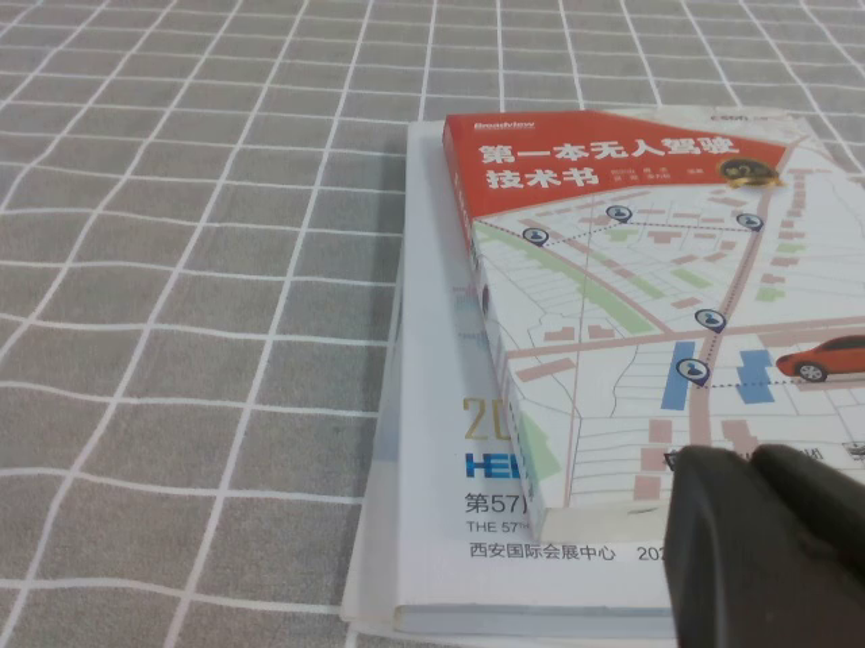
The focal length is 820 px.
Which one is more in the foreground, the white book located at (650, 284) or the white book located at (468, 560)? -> the white book located at (468, 560)
